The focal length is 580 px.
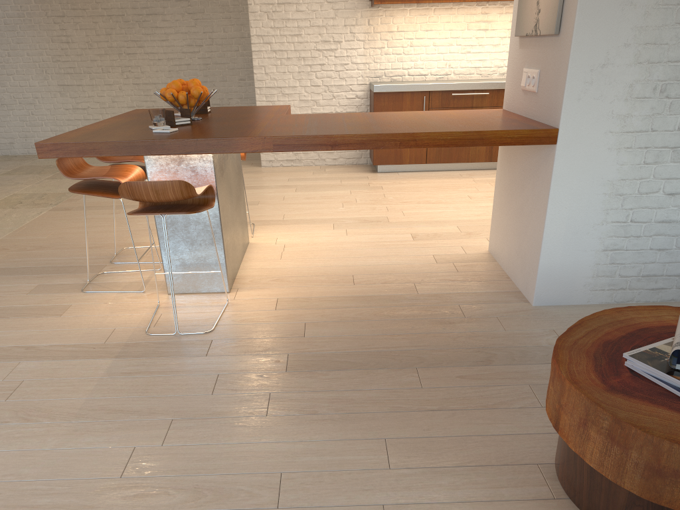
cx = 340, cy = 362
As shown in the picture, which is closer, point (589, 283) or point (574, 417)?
point (574, 417)

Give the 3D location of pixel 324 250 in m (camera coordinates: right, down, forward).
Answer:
(-0.11, -0.81, 4.16)

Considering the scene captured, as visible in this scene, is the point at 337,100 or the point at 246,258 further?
the point at 337,100

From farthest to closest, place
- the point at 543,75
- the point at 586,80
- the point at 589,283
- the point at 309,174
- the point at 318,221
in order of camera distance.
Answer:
1. the point at 309,174
2. the point at 318,221
3. the point at 589,283
4. the point at 543,75
5. the point at 586,80

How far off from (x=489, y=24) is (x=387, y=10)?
115 cm

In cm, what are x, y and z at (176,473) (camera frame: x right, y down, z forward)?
(-57, 38, 201)

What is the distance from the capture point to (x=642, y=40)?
2.60m

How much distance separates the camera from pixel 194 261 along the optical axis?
11.1 feet

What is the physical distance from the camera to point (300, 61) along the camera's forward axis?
21.5 feet

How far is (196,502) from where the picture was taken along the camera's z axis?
1877mm

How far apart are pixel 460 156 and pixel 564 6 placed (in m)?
3.94

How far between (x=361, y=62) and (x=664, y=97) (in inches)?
182

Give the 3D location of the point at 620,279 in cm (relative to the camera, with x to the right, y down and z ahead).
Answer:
(152, -45, 314)

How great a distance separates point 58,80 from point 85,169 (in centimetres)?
578

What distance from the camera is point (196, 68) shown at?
26.1ft

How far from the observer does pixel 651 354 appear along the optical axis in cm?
166

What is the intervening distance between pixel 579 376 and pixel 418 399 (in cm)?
83

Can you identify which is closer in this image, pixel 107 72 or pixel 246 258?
pixel 246 258

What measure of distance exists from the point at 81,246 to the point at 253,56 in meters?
3.49

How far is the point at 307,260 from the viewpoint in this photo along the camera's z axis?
3.98m

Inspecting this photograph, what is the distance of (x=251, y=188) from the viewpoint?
6.04 metres

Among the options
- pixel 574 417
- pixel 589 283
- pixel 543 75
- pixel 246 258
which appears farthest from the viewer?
pixel 246 258

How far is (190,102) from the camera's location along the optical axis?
11.1 ft
